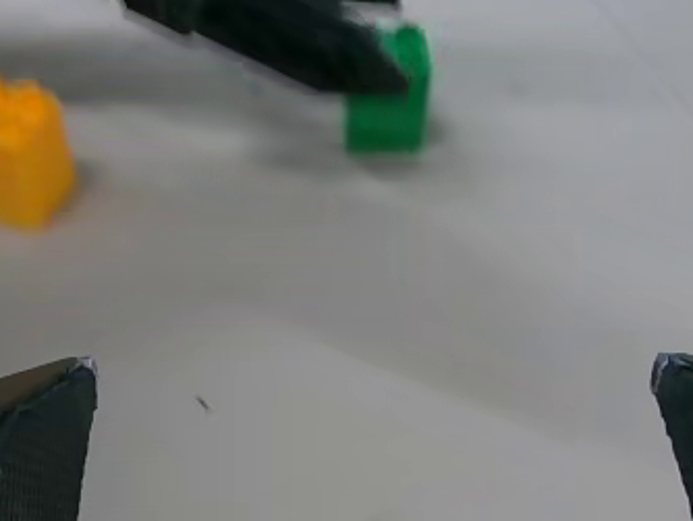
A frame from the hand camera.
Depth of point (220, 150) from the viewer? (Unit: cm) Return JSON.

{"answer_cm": 31.0}

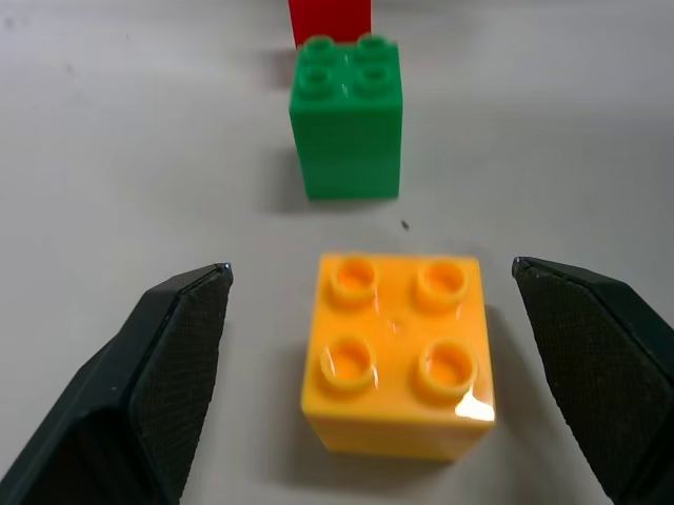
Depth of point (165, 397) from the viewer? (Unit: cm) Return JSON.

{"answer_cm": 6.4}

